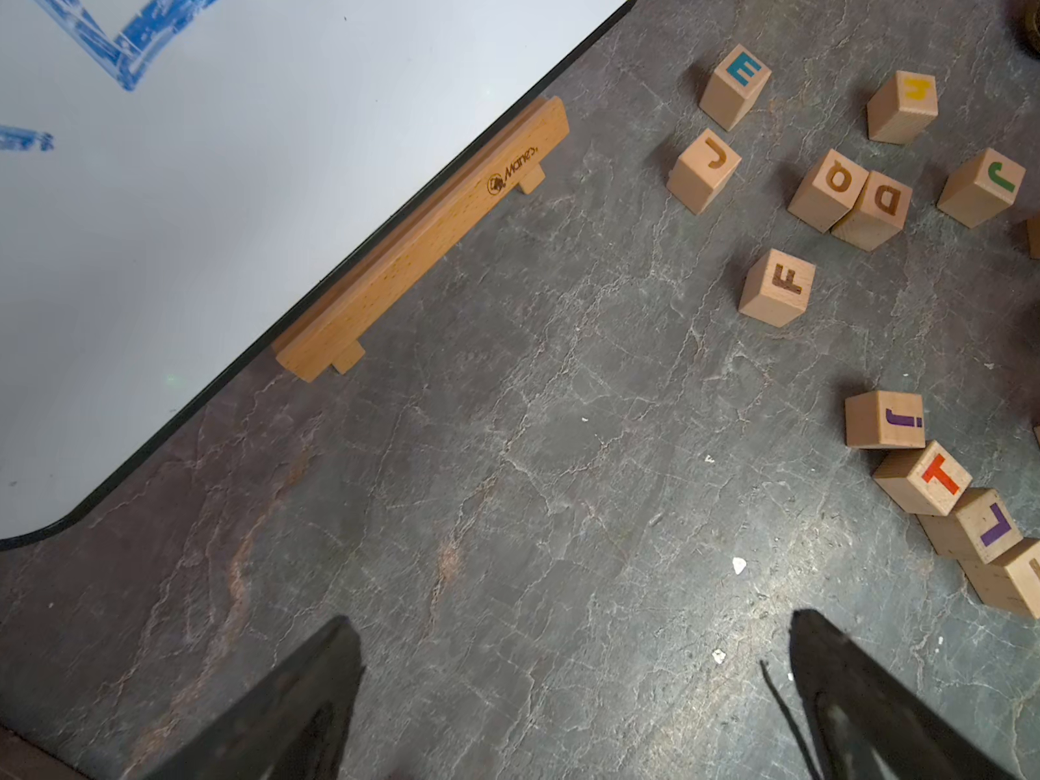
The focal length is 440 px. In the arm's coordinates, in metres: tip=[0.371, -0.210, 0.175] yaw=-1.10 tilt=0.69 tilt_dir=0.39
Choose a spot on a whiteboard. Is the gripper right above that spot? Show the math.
Whiteboard: pixel (156, 238)
Where the gripper would land: (556, 545)
Offset right in the picture ≈ -0.153 m
Offset up in the picture ≈ 0.115 m
Picture right, in the arm's axes = (cos(yaw), sin(yaw)) = (cos(-1.10), sin(-1.10)) = (0.454, -0.891)
Picture up, in the arm's axes = (-sin(yaw), cos(yaw)) = (0.891, 0.454)
Move = offset right · picture right + offset up · picture up = -0.153 · (0.454, -0.891) + 0.115 · (0.891, 0.454) = (0.033, 0.189) m
New position = tip + move = (0.371, -0.210) + (0.033, 0.189) = (0.404, -0.021) m
Distance to move = √(0.033² + 0.189²) = 0.192 m
Lined up (within 0.02 m)? 0.192 ≥ 0.02, so no
